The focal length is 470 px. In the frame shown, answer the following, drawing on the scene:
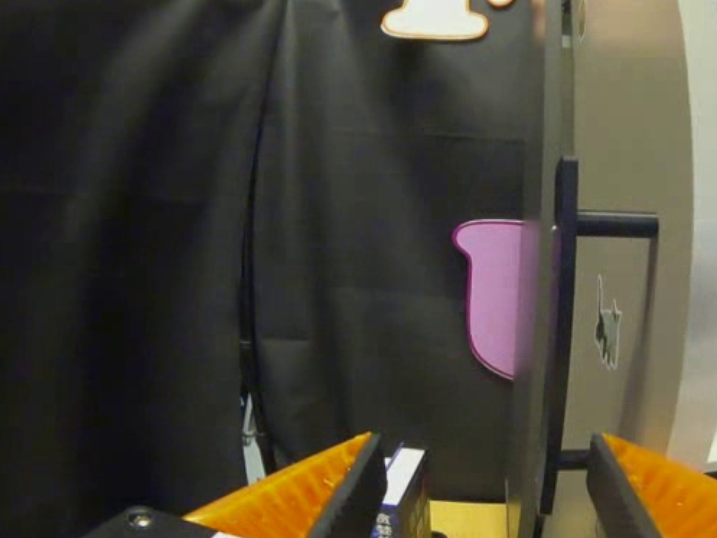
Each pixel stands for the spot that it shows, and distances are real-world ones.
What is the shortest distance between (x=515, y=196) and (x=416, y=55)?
0.296 metres

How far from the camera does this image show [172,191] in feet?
1.849

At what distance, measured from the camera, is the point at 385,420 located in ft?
2.282

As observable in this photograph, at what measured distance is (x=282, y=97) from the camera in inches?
26.47

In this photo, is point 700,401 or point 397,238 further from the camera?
point 397,238

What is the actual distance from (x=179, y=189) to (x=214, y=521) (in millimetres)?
550

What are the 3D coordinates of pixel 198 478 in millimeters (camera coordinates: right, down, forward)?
(-270, 358, 619)

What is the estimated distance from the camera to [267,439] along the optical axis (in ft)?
2.397

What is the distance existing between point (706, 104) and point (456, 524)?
31.63 inches

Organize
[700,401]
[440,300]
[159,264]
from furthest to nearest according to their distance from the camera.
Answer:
[440,300] > [159,264] > [700,401]

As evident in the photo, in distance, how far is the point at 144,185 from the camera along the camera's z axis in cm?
52.2

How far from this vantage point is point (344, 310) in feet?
2.279

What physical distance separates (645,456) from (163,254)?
1.902ft

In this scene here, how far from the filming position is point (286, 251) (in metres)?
0.690

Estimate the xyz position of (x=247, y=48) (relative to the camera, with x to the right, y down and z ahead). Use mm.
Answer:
(-188, -359, 608)

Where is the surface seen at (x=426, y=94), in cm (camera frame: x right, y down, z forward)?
(9.0, -29.5, 63.9)

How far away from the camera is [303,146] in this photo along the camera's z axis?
0.683 metres

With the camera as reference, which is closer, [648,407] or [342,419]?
[648,407]

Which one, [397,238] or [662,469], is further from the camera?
[397,238]

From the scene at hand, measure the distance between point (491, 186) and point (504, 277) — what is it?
0.491 feet

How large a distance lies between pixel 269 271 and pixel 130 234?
0.236m

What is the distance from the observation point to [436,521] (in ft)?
2.241

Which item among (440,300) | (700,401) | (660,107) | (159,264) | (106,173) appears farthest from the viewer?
(440,300)
